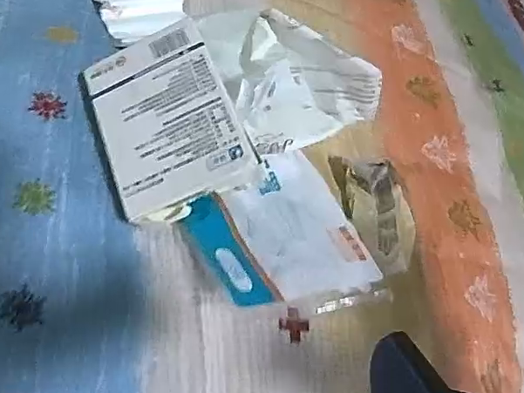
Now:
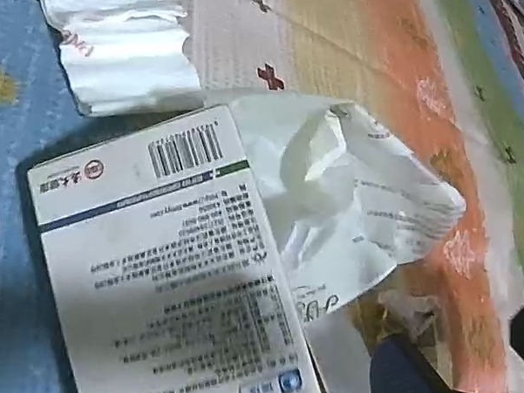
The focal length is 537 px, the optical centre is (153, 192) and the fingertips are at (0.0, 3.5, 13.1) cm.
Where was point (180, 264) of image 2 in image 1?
[169, 100]
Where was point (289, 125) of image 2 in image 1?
[241, 32]
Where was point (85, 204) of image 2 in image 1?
[116, 80]
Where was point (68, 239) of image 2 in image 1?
[107, 99]
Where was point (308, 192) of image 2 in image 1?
[257, 69]
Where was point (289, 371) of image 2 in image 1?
[235, 146]
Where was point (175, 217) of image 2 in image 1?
[166, 77]
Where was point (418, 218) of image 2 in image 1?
[349, 89]
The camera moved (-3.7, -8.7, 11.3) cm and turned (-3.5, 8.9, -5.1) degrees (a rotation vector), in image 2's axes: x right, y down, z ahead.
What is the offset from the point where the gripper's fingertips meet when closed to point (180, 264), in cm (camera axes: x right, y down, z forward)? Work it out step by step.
Match in image 1: (169, 100)
Lens distortion: small
With the camera's turn undone = (169, 100) rotated by (3.5, -8.9, 5.1) degrees = (95, 63)
Shift in y = 63 − 264 = -201 px
Pixels from centre = 63 − 192 = -129 px
Depth = (focal length × move down − pixels from centre × move ahead) ÷ shift = (537 × (-8.7) − (-129) × 11.3) ÷ (-201) = (-4671.9 − (-1457.7)) ÷ (-201) = -3214.2 ÷ (-201) = 16.0 cm
Right of the camera = (x − centre x) × depth ÷ focal length = (180 − 153) × 16.0 ÷ 537 = 0.8 cm
Down from the camera = (y − centre y) × depth ÷ focal length = (264 − 192) × 16.0 ÷ 537 = 2.1 cm
From the fingertips = (right, down, depth) − fingertips = (0.8, 2.1, 16.0) − (0.0, 3.5, 13.1) = (0.8, -1.4, 2.9) cm
Would closing now pinch that exact spot? no
